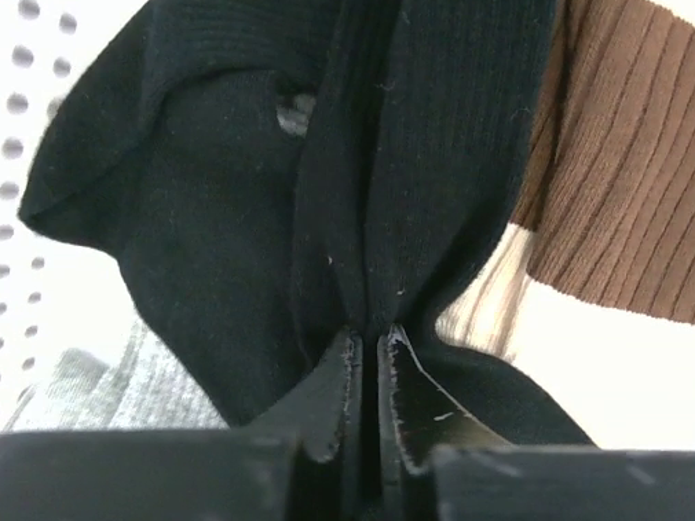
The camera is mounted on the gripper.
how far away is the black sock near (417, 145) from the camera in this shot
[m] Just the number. 0.120
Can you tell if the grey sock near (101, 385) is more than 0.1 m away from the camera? Yes
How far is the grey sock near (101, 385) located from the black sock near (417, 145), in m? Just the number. 0.119
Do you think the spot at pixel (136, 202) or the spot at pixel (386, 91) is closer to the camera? spot at pixel (386, 91)
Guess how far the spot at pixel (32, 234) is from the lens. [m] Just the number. 0.149
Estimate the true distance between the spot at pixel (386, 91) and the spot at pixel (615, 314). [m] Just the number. 0.083
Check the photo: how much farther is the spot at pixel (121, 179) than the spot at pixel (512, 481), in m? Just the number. 0.114
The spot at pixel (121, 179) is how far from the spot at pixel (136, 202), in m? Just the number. 0.007
